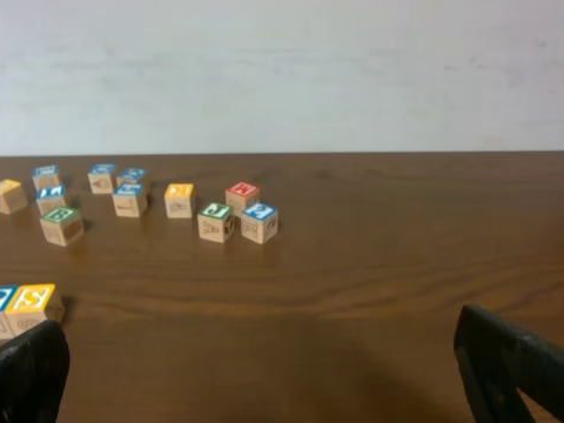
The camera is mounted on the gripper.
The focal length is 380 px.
remaining stroke from the gripper tips to the yellow-faced cube at column 179, row 194 ... 33.9 centimetres
L/R of the yellow-faced cube at column 179, row 194 w.r.t. gripper ... left
